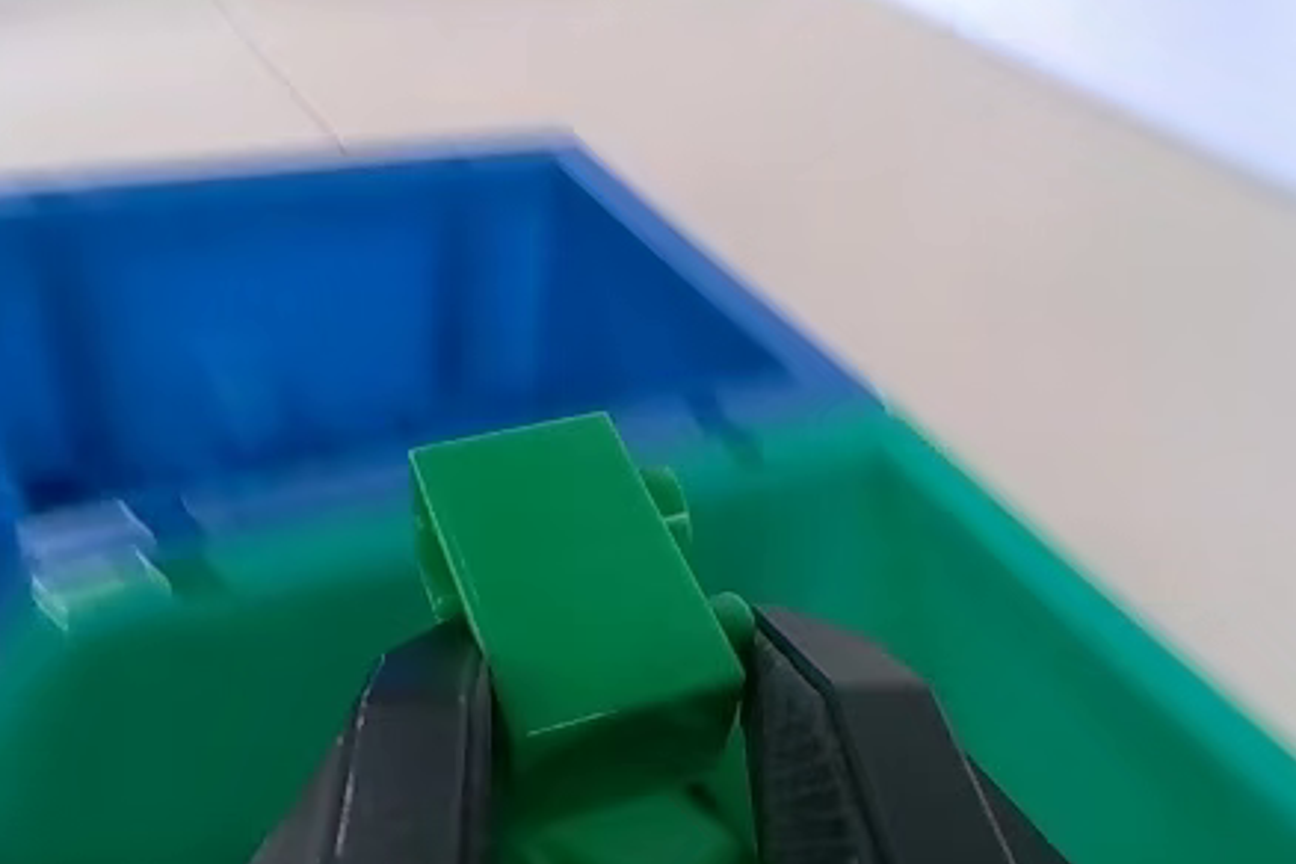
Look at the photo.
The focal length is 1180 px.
Someone wants to drag the blue block at pixel x=90, y=374 to the green block at pixel x=545, y=537. Do they drag it right or left in the picture? -> Right.
Measured from the blue block at pixel x=90, y=374, is the green block at pixel x=545, y=537 up or down in the camera frame? -> Down.
In camera depth, does carrying the green block at pixel x=545, y=537 to the blue block at pixel x=90, y=374 take it farther from the lens or closer to the lens? -> Farther.
Please say whether the green block at pixel x=545, y=537 is narrow enough for gripper fingers that open to 40 millimeters. Reply YES or NO. -> YES.
